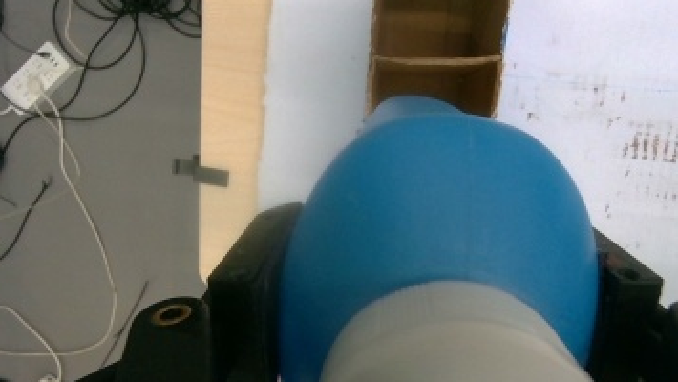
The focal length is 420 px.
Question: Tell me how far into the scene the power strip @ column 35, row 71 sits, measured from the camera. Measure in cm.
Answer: ~117 centimeters

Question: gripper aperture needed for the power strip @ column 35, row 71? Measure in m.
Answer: ~0.11 meters

